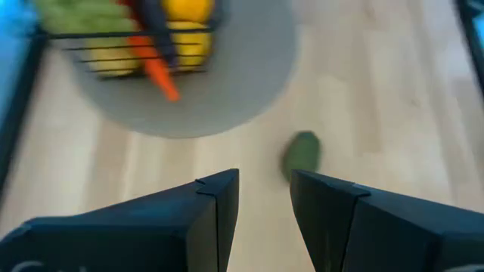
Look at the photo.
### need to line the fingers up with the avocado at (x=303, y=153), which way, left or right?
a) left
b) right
b) right

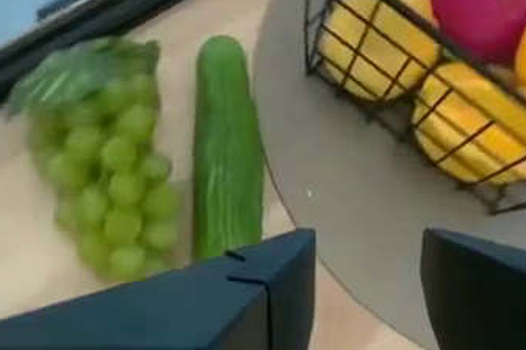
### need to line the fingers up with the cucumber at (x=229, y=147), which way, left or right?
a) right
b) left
b) left

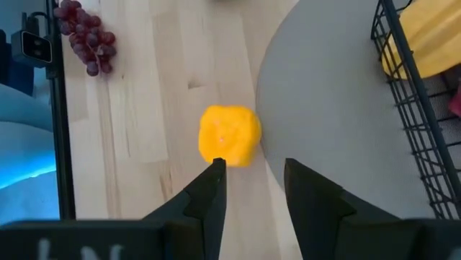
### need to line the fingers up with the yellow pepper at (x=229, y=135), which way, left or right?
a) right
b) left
b) left

